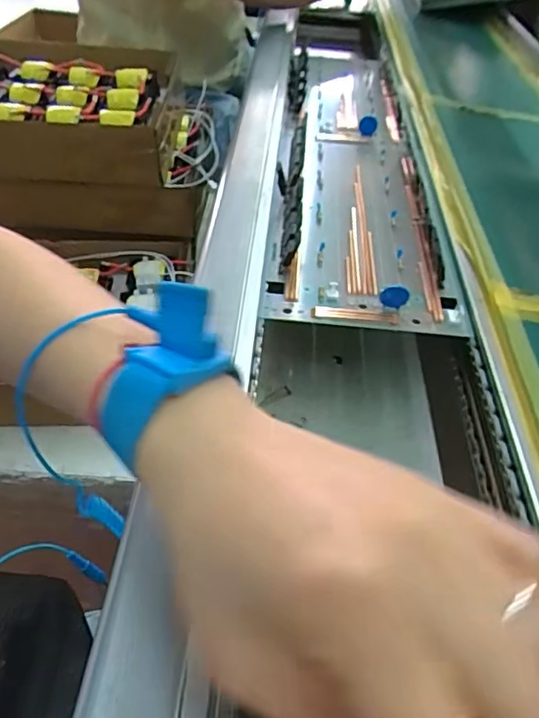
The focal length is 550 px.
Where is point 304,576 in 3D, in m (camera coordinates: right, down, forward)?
(0.008, 0.047, 0.118)

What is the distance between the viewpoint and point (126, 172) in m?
0.636

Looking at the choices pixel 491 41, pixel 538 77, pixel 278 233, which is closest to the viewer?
pixel 278 233

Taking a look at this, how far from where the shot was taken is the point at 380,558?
11.8cm

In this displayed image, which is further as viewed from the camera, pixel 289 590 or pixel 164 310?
pixel 164 310

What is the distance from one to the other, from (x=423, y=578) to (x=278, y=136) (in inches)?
21.69

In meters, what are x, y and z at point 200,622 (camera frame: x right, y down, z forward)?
(-0.017, 0.065, 0.135)

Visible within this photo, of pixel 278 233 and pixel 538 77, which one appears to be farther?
pixel 538 77

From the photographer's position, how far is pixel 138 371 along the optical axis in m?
0.174

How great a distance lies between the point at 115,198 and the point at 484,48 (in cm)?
68.1

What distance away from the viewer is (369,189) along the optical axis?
1.657ft

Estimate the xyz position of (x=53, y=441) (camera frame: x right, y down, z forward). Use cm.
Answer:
(-22.3, 8.5, 56.5)

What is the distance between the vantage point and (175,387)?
171 mm

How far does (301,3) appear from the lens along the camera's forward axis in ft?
2.993

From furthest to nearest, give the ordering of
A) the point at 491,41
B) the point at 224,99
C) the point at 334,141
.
the point at 224,99 → the point at 491,41 → the point at 334,141

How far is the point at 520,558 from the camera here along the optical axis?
0.143 metres

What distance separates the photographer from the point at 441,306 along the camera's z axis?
0.394 metres

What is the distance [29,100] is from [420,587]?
2.350ft

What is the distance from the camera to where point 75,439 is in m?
0.566

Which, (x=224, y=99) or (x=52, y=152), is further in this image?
(x=224, y=99)

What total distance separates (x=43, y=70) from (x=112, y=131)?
0.214 metres

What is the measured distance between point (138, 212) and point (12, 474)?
0.340m
